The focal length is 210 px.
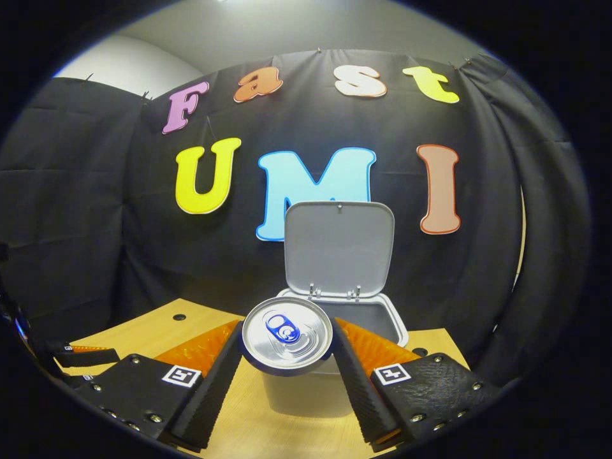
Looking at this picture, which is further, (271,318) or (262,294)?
(262,294)

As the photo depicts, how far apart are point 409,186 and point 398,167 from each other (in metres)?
0.07

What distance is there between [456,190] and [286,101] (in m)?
0.64

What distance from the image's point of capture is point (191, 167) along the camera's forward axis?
2.100ft

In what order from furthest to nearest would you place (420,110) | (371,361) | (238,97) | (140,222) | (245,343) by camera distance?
(140,222) > (238,97) > (420,110) > (245,343) > (371,361)

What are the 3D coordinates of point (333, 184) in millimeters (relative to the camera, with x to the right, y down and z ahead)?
(74, -137, 533)

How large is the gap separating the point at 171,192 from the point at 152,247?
0.31 meters

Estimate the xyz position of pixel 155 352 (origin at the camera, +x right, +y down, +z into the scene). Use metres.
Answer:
(-0.421, 0.406, 0.356)

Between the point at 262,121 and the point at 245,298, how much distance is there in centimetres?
70.1

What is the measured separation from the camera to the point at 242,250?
2.042 ft

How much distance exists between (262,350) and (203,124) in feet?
2.88

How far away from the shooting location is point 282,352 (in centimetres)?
11.1

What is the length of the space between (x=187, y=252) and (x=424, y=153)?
0.89 metres

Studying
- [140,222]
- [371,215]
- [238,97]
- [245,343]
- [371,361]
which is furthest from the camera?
[140,222]

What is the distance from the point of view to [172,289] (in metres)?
0.73

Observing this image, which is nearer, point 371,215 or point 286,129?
point 371,215

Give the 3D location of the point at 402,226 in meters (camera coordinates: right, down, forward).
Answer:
(0.269, -0.010, 0.520)

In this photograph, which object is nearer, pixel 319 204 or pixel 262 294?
pixel 319 204

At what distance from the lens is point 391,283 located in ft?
1.82

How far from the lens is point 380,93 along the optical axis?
0.50 m

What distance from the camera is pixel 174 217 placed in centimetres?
66.7

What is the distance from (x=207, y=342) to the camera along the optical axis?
9.8 cm

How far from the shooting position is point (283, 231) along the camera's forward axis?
0.56 metres
